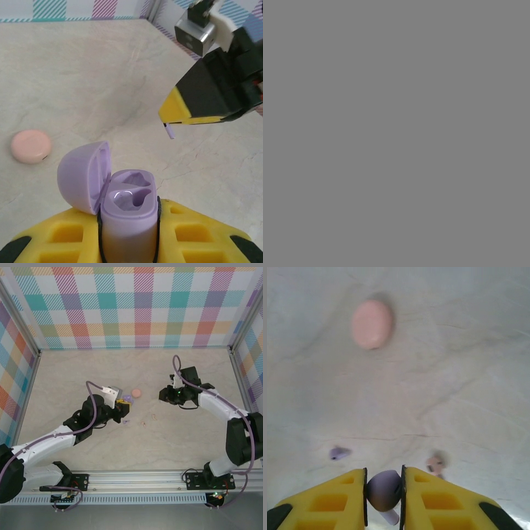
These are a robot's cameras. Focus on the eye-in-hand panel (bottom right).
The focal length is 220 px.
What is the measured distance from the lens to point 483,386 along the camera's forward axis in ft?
0.572

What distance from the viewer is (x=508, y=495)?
0.555ft

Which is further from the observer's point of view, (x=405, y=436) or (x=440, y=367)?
(x=405, y=436)

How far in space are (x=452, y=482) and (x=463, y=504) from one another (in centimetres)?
14.2

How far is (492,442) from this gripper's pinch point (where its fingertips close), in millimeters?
113

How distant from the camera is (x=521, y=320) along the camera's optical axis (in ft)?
0.515

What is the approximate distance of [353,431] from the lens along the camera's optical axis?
0.869 ft

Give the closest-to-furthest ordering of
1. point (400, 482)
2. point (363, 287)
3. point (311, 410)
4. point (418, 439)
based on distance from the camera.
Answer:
point (400, 482)
point (418, 439)
point (363, 287)
point (311, 410)

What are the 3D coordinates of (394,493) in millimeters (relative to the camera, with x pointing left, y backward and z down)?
(2, -83, 37)

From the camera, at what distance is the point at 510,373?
0.163 m

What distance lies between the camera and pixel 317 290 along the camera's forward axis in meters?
0.289

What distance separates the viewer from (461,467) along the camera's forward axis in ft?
0.619

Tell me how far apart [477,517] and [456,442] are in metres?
0.136

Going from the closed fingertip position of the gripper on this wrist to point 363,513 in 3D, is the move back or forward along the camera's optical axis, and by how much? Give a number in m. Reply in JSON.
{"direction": "back", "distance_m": 0.023}

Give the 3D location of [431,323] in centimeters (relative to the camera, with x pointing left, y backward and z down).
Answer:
(-2.9, -19.6, -6.7)

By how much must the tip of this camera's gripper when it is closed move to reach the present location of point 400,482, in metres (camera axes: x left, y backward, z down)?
(-0.007, 0.004, -0.001)

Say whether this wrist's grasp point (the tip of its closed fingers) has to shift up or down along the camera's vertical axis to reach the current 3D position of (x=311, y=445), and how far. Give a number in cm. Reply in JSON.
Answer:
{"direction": "down", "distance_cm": 3.8}

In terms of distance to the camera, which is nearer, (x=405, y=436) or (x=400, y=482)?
(x=400, y=482)

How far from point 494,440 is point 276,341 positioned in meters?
0.377

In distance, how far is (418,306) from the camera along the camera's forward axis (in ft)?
0.663

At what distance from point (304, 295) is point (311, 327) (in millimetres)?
53

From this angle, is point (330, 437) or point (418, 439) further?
point (330, 437)

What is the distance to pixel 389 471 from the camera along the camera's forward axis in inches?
3.47

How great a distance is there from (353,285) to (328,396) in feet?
0.470

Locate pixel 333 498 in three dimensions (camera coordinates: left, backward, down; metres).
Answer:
(0.021, -0.069, 0.033)

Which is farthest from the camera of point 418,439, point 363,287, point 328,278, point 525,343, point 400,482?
point 328,278

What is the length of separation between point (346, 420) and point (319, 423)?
6.2 cm
